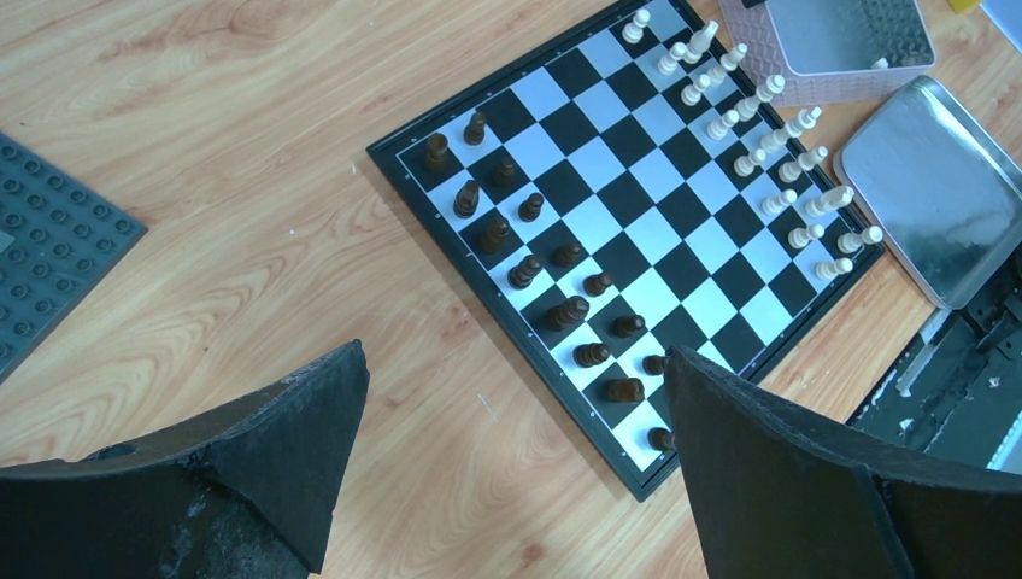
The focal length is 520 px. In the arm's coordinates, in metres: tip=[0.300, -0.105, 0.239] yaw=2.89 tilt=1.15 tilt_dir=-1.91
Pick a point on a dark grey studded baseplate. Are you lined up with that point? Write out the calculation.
Dark grey studded baseplate: pixel (69, 234)
Where the gripper would land, going straight down: (456, 397)
Offset right in the picture ≈ -0.249 m
Offset up in the picture ≈ 0.095 m
Picture right, in the arm's axes = (cos(yaw), sin(yaw)) = (cos(2.89), sin(2.89)) = (-0.969, 0.249)
Picture up, in the arm's axes = (-sin(yaw), cos(yaw)) = (-0.249, -0.969)
Move = offset right × picture right + offset up × picture up = -0.249 × (-0.969, 0.249) + 0.095 × (-0.249, -0.969) = (0.218, -0.154) m
New position = tip + move = (0.300, -0.105) + (0.218, -0.154) = (0.518, -0.259) m
Length of the move = √(0.218² + (-0.154)²) = 0.267 m
Lined up (within 0.02 m)? 0.267 ≥ 0.02, so no
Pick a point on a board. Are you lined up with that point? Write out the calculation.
Board: pixel (601, 135)
Where the gripper would land, going straight down: (456, 397)
Offset right in the picture ≈ 0.106 m
Offset up in the picture ≈ 0.205 m
Picture right, in the arm's axes = (cos(yaw), sin(yaw)) = (cos(2.89), sin(2.89)) = (-0.969, 0.249)
Picture up, in the arm's axes = (-sin(yaw), cos(yaw)) = (-0.249, -0.969)
Move = offset right × picture right + offset up × picture up = 0.106 × (-0.969, 0.249) + 0.205 × (-0.249, -0.969) = (-0.154, -0.172) m
New position = tip + move = (0.300, -0.105) + (-0.154, -0.172) = (0.146, -0.277) m
Length of the move = √((-0.154)² + (-0.172)²) = 0.231 m
Lined up (within 0.02 m)? 0.231 ≥ 0.02, so no
